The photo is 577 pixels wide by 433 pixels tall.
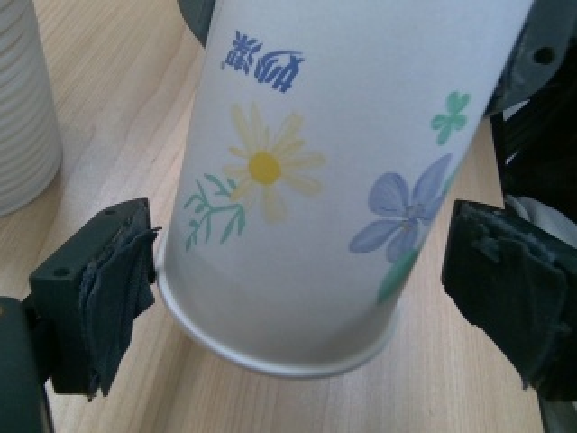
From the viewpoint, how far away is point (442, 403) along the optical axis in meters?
0.187

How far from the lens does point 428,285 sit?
218mm

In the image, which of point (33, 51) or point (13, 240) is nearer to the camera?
point (33, 51)

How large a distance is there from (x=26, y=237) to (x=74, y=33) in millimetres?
132

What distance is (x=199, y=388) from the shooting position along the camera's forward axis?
152 mm

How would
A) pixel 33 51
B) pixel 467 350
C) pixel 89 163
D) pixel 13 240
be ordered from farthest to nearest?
pixel 467 350 → pixel 89 163 → pixel 13 240 → pixel 33 51

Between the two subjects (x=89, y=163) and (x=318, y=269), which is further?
(x=89, y=163)

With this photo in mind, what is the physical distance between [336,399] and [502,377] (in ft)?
0.312

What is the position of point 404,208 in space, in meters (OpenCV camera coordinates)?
(0.022, -0.002, 0.076)

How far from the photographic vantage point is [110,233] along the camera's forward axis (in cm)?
8.0

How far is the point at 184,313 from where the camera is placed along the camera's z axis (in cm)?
9.8

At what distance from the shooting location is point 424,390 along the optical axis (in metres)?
0.186

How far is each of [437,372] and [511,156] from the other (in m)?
0.254

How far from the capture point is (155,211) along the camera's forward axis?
0.182 m

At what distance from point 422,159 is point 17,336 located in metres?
0.074

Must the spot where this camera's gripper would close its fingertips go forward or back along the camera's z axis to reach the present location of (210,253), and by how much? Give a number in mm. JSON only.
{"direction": "back", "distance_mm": 24}

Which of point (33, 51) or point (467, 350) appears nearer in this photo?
point (33, 51)

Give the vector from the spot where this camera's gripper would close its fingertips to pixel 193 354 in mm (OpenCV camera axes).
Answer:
(-40, 49, 43)

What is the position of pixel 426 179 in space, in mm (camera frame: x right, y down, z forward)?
(26, -7, 77)

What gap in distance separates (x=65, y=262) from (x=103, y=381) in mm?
25

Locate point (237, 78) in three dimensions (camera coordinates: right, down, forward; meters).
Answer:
(-0.010, -0.026, 0.072)

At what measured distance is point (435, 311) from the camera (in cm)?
21.1

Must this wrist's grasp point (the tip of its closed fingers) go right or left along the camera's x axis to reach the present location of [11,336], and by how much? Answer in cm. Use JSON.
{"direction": "left", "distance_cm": 4.4}

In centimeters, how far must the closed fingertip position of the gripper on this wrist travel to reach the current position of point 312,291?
2.6

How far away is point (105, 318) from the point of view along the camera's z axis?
7.5 cm

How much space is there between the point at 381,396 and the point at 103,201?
15.4cm

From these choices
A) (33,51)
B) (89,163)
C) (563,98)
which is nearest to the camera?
(33,51)
